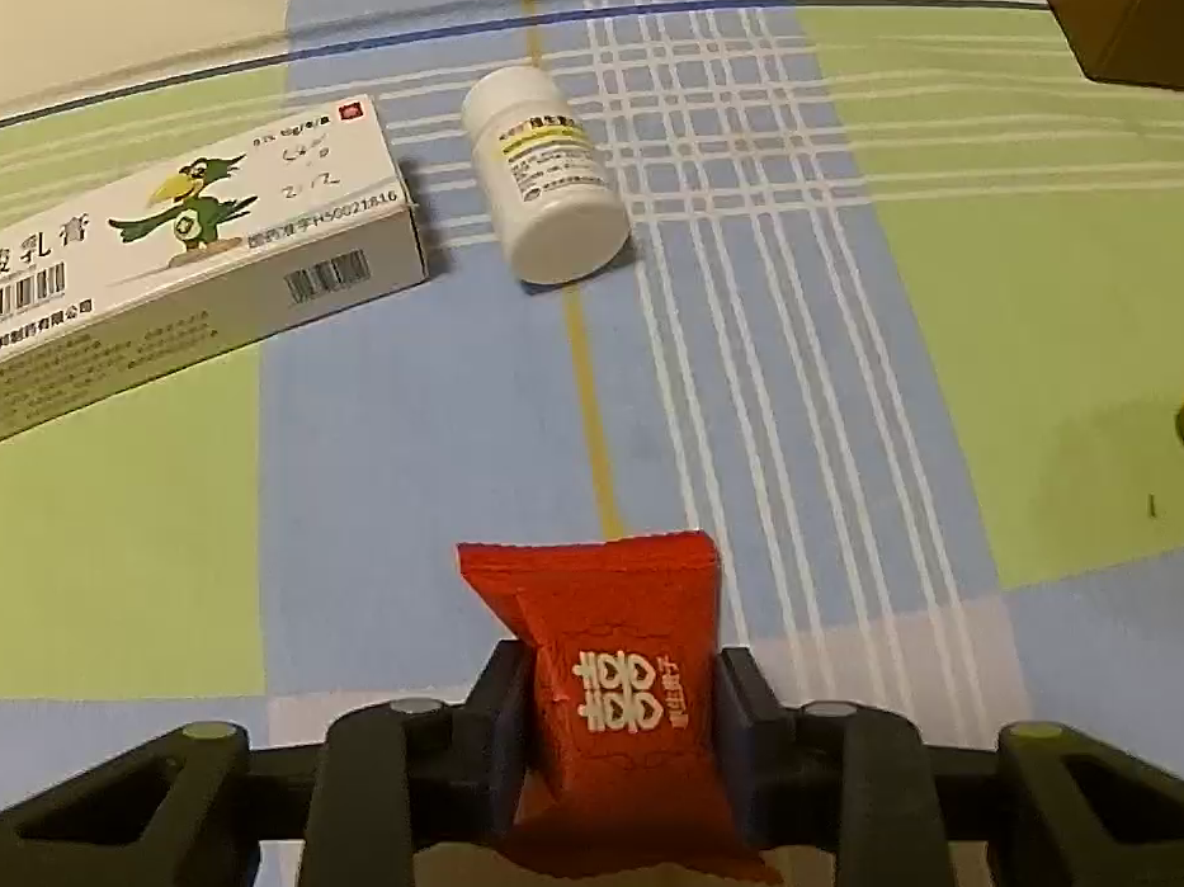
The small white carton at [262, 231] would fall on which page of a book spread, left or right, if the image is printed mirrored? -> right
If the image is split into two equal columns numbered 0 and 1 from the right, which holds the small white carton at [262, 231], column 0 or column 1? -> column 1
